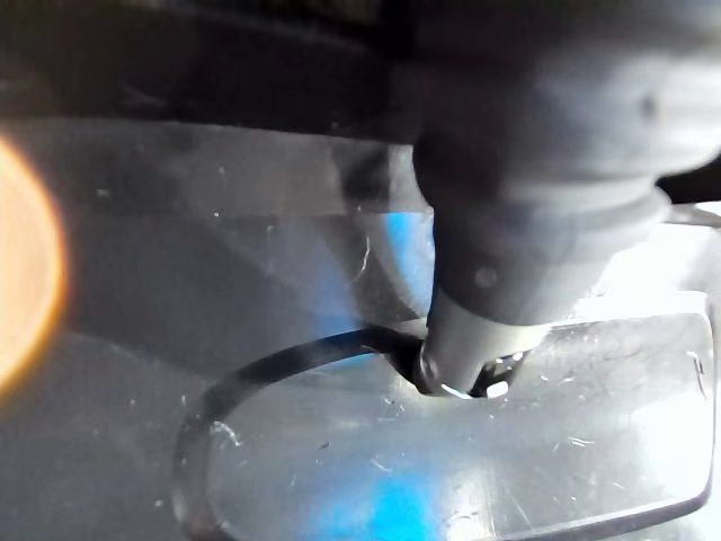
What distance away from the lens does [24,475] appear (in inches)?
3.57

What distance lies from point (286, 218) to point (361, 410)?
0.06m

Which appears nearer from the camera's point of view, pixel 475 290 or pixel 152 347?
pixel 475 290

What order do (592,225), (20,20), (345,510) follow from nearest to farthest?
(592,225) < (20,20) < (345,510)

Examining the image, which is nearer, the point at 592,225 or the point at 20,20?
the point at 592,225

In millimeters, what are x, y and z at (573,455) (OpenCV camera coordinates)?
(76, 65, 126)

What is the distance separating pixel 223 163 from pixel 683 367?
179 millimetres

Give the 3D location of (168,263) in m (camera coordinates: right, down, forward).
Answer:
(-0.054, -0.005, 0.092)

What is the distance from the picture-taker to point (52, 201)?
0.280 ft

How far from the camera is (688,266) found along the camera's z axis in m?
0.12

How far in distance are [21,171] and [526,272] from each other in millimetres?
117

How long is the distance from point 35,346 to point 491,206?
11.6 cm

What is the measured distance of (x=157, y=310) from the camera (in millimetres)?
93

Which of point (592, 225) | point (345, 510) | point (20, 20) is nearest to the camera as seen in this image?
point (592, 225)

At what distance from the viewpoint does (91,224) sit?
88mm

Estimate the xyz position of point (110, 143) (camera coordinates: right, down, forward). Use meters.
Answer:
(-0.065, -0.034, 0.086)

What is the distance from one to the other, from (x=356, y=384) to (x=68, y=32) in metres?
0.11

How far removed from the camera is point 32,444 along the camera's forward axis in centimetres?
9.1

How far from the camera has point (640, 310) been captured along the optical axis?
0.406 ft

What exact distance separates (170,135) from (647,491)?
0.686ft

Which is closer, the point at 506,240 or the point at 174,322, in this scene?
the point at 506,240

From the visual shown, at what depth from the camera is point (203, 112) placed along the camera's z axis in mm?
87

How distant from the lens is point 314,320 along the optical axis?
10.1 centimetres
